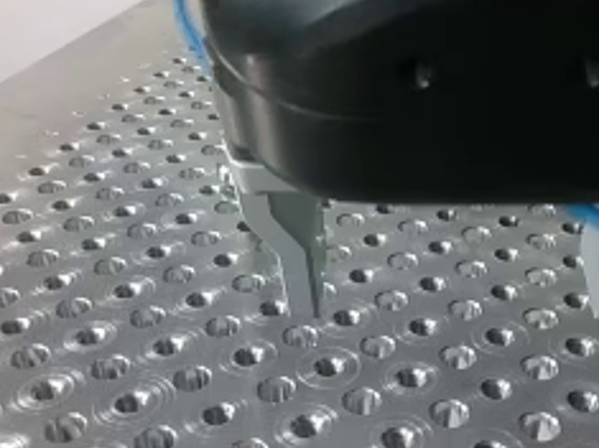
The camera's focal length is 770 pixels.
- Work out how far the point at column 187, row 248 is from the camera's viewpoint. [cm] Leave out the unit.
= 23.4
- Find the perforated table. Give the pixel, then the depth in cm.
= column 235, row 439, 16.6cm
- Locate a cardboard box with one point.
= no cardboard box visible
